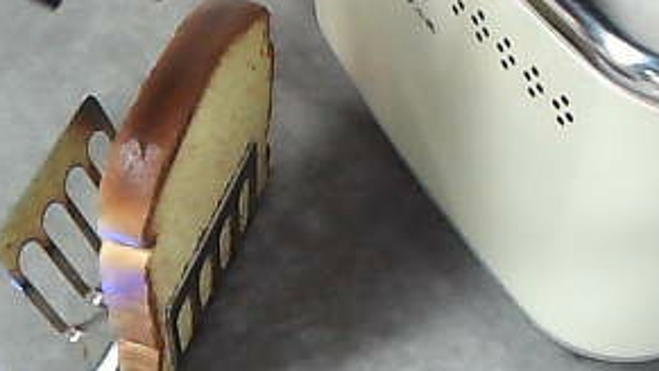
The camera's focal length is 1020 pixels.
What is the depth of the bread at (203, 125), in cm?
35.0
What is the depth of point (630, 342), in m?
0.38
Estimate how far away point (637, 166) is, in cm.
28.8
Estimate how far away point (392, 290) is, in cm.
43.1
